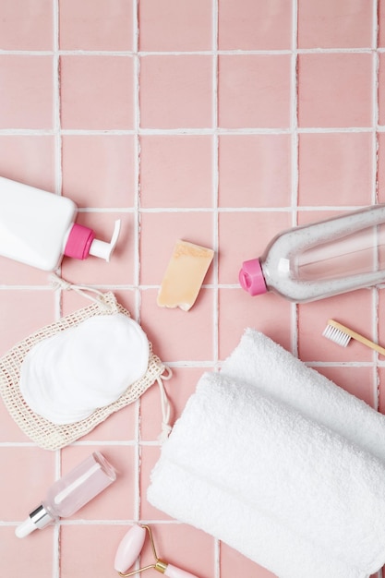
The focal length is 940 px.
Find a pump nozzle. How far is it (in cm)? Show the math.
Position in the image: (89, 243)
Opposite edges: (66, 244), (116, 241)
Apparent size = sqrt((116 - 66)^2 + (244 - 241)^2) = 50 px
Actual size: about 4.3 cm
Depth = focal length * actual size / apparent size = 940 * 4.3 / 50 = 80.8 cm
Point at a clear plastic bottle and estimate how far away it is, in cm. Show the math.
Position in the image: (70, 493)
Opposite edges: (17, 535), (108, 463)
Apparent size = sqrt((108 - 17)^2 + (535 - 463)^2) = 116 px
Actual size: about 10.1 cm
Depth = focal length * actual size / apparent size = 940 * 10.1 / 116 = 81.8 cm
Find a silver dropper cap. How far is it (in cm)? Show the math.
Position in the image: (34, 522)
Opposite edges: (16, 535), (48, 512)
Apparent size = sqrt((48 - 16)^2 + (535 - 512)^2) = 39 px
Actual size: about 3.4 cm
Depth = focal length * actual size / apparent size = 940 * 3.4 / 39 = 81.9 cm
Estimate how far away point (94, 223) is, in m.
0.822
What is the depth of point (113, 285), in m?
0.827
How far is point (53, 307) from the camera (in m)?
0.826
